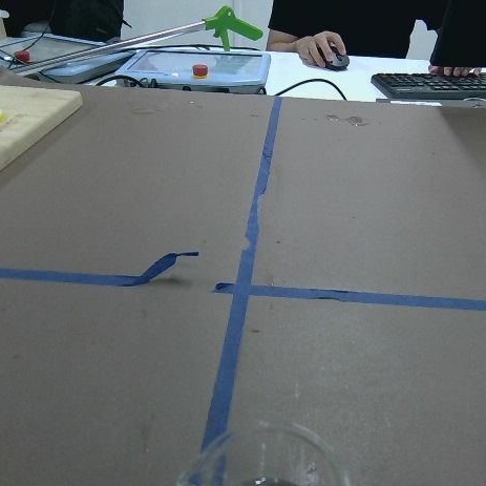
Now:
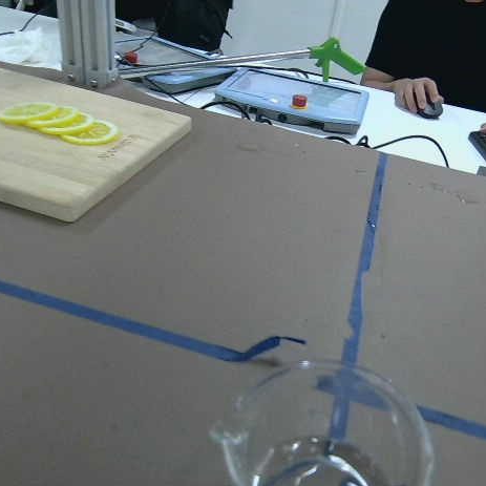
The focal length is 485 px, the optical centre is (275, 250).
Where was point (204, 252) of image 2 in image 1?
[100, 203]
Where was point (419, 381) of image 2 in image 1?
[313, 271]
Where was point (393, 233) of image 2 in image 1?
[287, 160]
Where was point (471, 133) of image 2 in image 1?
[373, 76]
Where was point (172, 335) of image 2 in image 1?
[71, 274]
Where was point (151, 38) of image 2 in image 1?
[43, 36]
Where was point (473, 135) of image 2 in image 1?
[375, 77]
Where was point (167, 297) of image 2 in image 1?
[64, 245]
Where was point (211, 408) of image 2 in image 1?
[113, 325]
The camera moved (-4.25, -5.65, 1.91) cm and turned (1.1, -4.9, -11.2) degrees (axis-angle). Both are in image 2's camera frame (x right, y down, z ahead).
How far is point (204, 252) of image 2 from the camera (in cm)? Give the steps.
In image 1: (100, 203)
Lens distortion: small
Without the rotation = (100, 203) rotated by (-1.1, 4.9, 11.2) degrees = (157, 185)
Parallax in y = 185 - 252 = -67 px
Pixels from centre = 185 - 250 = -65 px
Depth = (focal length * move down - pixels from centre * move ahead) / parallax = (485 * (-5.65) - (-65) * 1.91) / (-67) = (-2740.25 - (-124.15)) / (-67) = -2616.1 / (-67) = 39.0 cm
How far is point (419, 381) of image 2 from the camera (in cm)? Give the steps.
In image 1: (313, 271)
Lens distortion: small
Without the rotation = (313, 271) rotated by (-1.1, 4.9, 11.2) degrees = (349, 292)
Parallax in y = 292 - 381 = -89 px
Pixels from centre = 292 - 250 = 42 px
Depth = (focal length * move down - pixels from centre * move ahead) / parallax = (485 * (-5.65) - 42 * 1.91) / (-89) = (-2740.25 - 80.22) / (-89) = -2820.47 / (-89) = 31.7 cm
